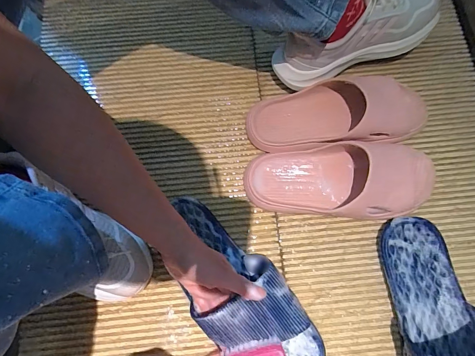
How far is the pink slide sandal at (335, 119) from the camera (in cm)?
42.9
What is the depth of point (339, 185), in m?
0.368
